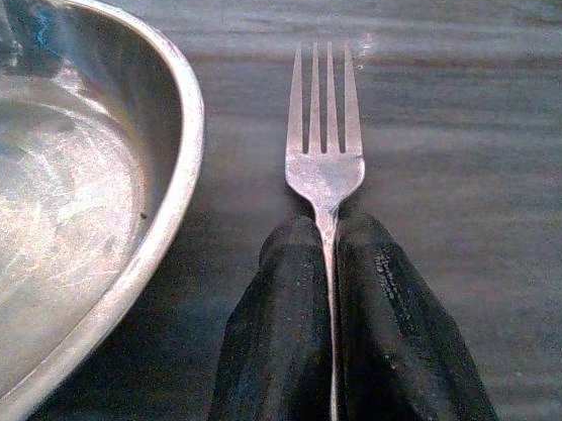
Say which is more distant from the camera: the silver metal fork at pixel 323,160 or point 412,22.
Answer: Point 412,22 lies farther out.
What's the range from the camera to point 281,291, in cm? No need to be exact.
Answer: It's about 7 centimetres away.
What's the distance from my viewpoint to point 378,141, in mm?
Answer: 130 millimetres.
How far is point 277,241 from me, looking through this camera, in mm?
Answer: Roughly 87 millimetres from the viewpoint.
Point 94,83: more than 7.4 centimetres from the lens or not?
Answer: Yes.
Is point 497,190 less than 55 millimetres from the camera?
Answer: No.
